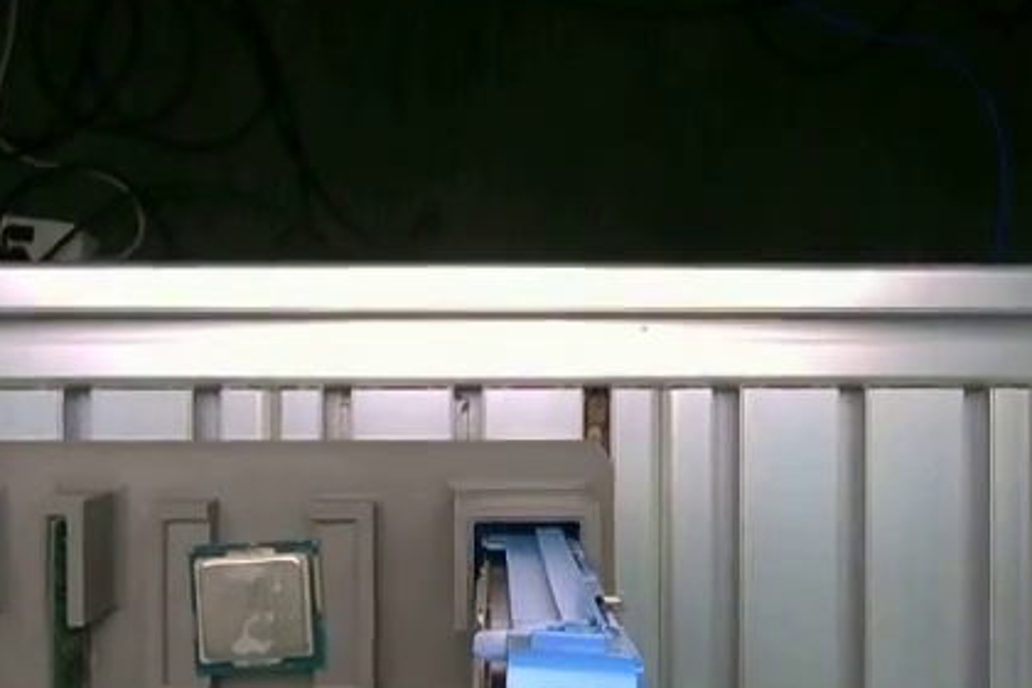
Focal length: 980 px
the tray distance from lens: 28.6 cm
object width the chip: 3.6 cm
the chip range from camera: 27.5 cm
